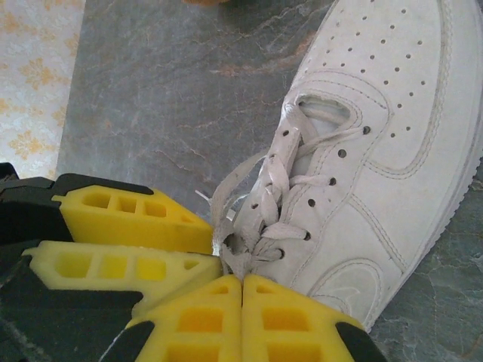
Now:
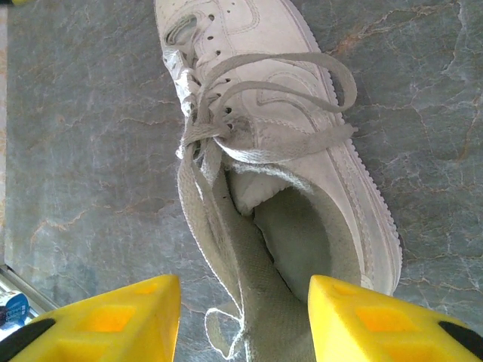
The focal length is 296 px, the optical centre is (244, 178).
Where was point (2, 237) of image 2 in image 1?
hidden
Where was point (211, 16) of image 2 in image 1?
moved
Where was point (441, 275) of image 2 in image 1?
out of view
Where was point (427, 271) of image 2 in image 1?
out of view
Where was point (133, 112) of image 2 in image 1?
[168, 149]
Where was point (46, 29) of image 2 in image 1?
[112, 35]
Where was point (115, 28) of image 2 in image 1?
[168, 59]
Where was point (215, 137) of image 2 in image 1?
moved
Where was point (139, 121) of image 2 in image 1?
[171, 159]
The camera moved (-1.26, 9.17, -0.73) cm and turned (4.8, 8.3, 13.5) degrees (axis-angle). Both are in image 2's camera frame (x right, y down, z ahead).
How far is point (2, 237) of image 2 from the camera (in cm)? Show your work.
Match in image 1: hidden, so can't triangulate
Depth by eye ≈ 51.9 cm
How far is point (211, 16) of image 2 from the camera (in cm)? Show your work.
Match in image 1: it moved, so can't triangulate
Depth by eye ≈ 18.3 cm
